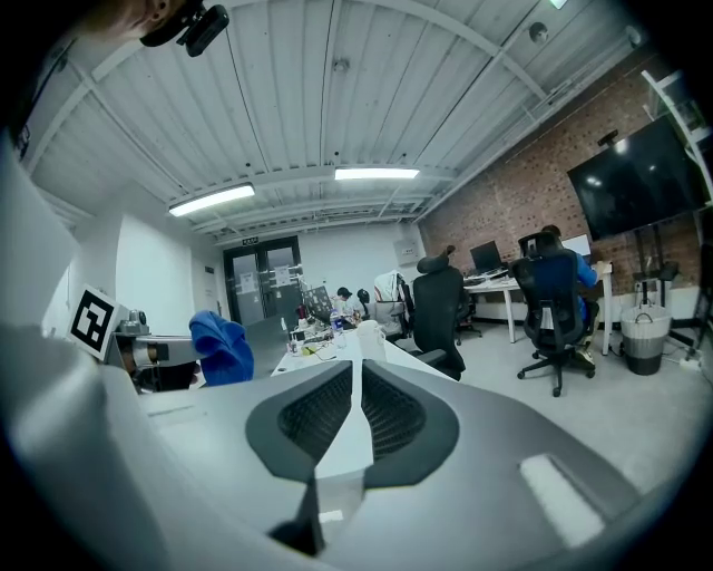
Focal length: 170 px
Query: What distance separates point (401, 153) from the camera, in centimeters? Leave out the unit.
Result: 210.6
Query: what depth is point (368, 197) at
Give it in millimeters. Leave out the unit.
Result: 2945
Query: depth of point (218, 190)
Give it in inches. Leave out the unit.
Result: 58.5
